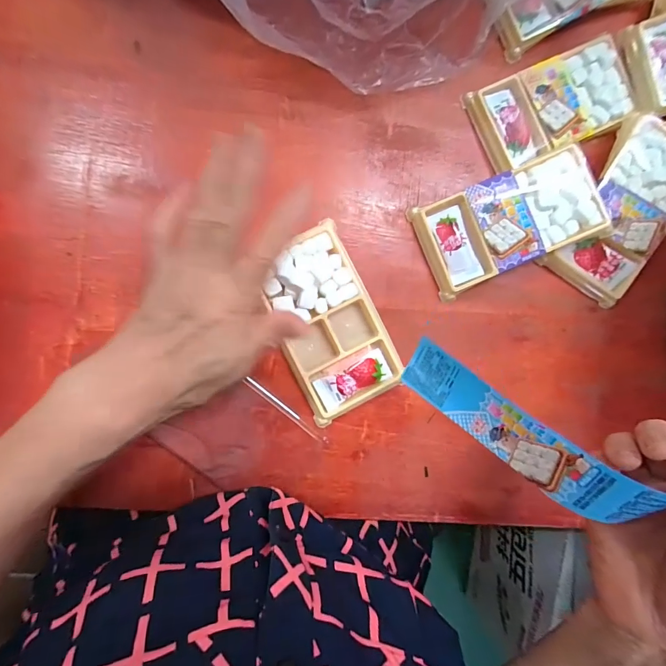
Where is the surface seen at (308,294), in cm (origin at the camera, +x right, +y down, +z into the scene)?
(-1.8, -2.8, 27.9)

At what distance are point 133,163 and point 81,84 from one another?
0.067m

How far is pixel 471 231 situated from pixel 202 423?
0.247 meters

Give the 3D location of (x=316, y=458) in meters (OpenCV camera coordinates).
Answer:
(-0.013, 0.097, 0.297)

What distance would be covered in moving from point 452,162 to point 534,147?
66mm

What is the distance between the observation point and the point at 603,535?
0.226 m

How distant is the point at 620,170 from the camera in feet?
1.017

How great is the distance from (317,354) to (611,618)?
0.232 metres

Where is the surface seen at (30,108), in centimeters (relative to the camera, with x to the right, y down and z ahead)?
(-21.3, -15.8, 27.0)

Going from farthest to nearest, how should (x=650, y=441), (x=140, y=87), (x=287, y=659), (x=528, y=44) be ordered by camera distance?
(x=528, y=44)
(x=140, y=87)
(x=650, y=441)
(x=287, y=659)

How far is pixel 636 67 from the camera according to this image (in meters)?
0.315

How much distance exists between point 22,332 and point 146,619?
0.683 feet

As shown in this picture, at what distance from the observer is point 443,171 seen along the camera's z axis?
311mm

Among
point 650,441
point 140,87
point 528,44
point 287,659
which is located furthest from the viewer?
point 528,44

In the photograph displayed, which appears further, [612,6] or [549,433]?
[612,6]

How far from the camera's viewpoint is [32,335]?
0.888 feet

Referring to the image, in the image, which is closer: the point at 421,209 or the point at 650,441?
the point at 650,441

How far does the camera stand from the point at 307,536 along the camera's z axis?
250 mm

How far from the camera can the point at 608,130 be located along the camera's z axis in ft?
1.050

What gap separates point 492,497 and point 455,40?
363mm

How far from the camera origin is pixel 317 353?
29.6 centimetres

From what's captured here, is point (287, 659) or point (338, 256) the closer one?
point (287, 659)

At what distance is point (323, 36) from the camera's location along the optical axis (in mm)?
267
